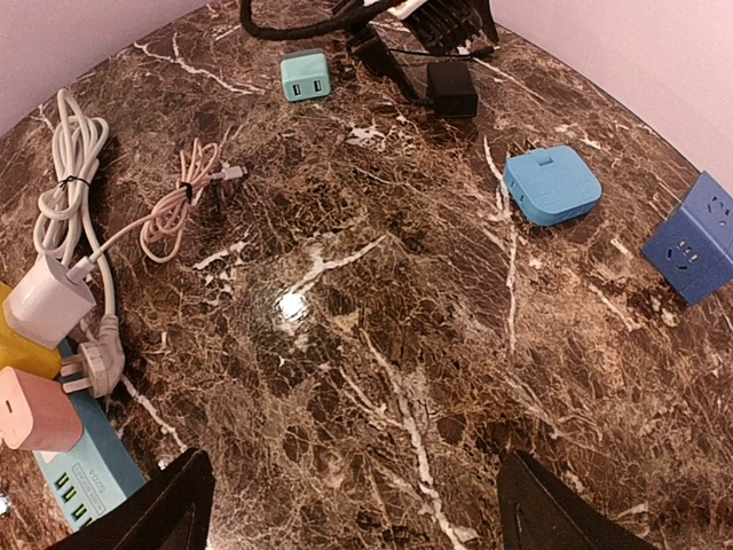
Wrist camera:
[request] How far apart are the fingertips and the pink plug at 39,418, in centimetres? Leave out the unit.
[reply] 16.5
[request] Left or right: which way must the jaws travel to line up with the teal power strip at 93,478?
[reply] left
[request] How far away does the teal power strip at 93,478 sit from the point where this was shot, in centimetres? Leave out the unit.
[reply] 16.2
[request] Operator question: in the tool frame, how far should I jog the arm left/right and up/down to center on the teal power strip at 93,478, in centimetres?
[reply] left by 14.4 and down by 8.2
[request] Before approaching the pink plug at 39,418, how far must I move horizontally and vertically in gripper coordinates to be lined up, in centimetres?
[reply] left by 15.7 and down by 3.8
